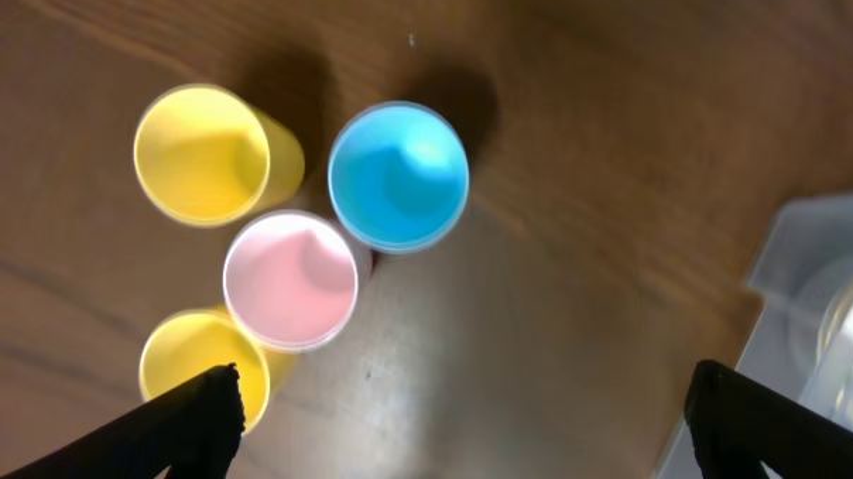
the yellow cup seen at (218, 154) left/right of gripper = Left.
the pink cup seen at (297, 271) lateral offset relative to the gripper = Left 10.6 cm.
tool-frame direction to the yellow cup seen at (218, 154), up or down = Down.
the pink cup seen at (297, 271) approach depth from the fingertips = 19.3 cm.
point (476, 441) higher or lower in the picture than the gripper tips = Lower.
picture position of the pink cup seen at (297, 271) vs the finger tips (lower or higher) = Higher.
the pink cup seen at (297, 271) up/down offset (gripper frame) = Down 9.2 cm.
